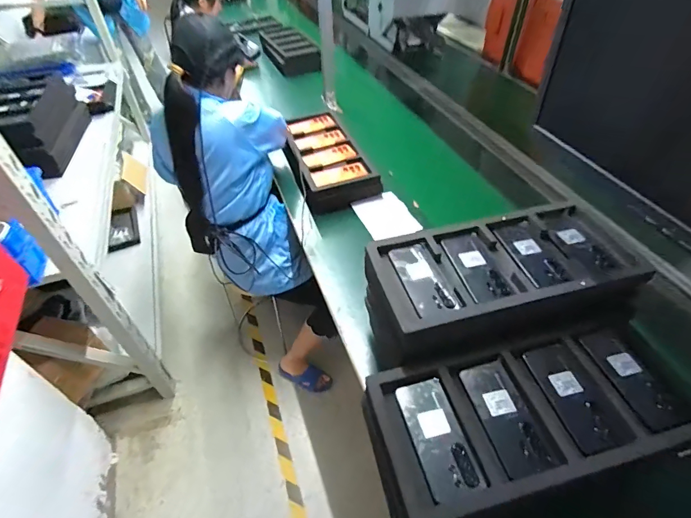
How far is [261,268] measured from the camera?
128.2 cm

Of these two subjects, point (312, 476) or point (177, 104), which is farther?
point (312, 476)

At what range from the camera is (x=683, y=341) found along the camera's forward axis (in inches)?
37.24

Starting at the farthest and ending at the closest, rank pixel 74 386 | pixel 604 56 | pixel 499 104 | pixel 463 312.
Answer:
pixel 499 104
pixel 74 386
pixel 463 312
pixel 604 56

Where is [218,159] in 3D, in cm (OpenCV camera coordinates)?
(-35.3, -27.8, 108.3)

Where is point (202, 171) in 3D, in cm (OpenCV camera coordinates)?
(-40.3, -24.7, 109.4)

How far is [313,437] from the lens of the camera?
5.123 ft

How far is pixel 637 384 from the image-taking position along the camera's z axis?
64.1cm

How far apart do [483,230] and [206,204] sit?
2.578 ft

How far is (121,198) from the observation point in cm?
226.0

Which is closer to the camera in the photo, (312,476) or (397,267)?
(397,267)

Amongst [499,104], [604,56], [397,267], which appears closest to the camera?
[604,56]

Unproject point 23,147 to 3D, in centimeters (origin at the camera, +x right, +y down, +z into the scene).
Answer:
(-107.6, -37.3, 129.5)

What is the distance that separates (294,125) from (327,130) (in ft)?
0.40

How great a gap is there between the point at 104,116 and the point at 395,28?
5.124 ft

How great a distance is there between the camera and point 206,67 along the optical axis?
3.251ft

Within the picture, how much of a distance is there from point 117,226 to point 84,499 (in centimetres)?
132.8

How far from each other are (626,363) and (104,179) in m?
1.78

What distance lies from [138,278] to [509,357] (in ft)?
6.20

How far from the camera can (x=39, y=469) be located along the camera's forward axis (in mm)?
1026

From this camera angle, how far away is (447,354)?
2.160ft

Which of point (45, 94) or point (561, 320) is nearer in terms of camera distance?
point (561, 320)

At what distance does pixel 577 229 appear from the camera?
0.80 meters
